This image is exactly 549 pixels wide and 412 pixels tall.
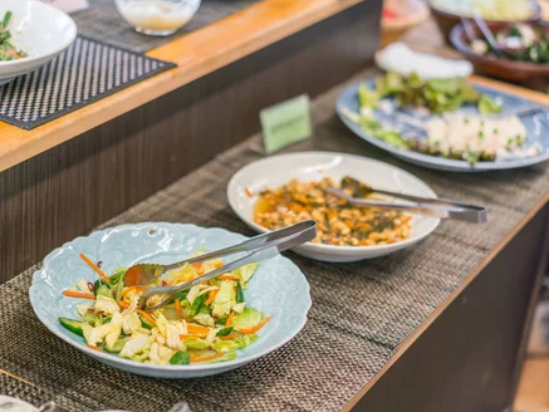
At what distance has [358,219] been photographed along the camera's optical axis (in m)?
1.50

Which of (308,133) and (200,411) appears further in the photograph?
(308,133)

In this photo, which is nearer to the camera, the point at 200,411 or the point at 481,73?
the point at 200,411

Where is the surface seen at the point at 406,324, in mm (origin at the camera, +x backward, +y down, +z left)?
(-1300, 167, -186)

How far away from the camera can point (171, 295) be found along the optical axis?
1182mm

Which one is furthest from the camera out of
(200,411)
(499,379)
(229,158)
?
(499,379)

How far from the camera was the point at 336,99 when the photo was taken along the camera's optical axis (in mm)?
2034

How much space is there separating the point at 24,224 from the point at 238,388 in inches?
16.1

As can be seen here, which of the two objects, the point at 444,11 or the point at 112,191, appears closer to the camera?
the point at 112,191

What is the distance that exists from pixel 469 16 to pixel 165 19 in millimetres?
968

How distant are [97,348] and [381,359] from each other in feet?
1.24

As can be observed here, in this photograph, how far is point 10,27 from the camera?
138cm

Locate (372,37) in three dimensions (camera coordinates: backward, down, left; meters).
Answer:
(-2.18, -0.40, -0.23)

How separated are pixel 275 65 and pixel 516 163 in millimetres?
511

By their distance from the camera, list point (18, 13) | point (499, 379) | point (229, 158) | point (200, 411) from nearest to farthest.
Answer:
point (200, 411)
point (18, 13)
point (229, 158)
point (499, 379)

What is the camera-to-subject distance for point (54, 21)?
1381mm

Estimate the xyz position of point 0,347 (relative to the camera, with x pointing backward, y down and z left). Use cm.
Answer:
(-116, 18, 35)

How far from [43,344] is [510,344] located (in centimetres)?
121

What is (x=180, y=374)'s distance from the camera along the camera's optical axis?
3.57 ft

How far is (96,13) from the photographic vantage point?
1.65 metres

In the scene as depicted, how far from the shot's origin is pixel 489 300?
5.93ft

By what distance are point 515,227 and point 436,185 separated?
0.59ft

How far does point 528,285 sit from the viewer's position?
6.69 ft
